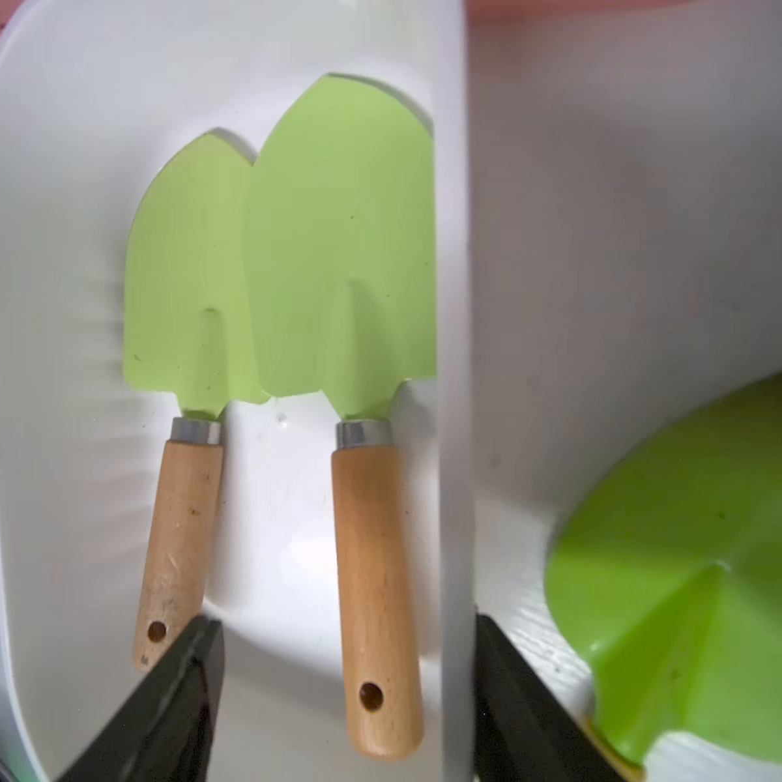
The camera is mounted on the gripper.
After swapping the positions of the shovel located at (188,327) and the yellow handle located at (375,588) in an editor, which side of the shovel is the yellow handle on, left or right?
Left.
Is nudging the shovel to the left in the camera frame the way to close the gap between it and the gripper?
No.
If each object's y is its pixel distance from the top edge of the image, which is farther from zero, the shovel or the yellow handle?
The yellow handle.
